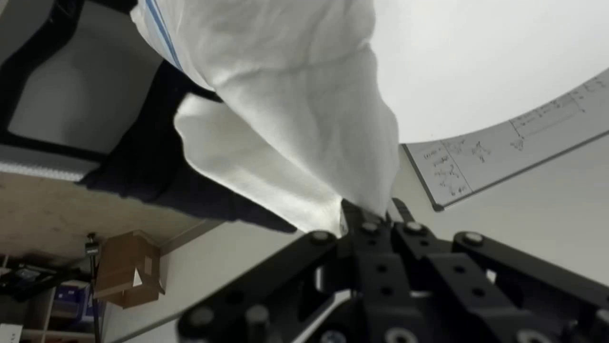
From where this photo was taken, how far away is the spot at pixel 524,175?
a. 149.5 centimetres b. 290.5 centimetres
a
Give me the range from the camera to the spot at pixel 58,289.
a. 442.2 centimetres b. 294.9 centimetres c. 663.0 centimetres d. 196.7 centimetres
b
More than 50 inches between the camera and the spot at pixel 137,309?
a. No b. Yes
b
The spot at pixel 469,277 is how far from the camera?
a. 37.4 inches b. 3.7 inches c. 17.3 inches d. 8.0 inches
b
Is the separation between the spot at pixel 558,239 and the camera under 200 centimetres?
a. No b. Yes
b
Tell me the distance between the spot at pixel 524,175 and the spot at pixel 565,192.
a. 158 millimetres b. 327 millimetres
a
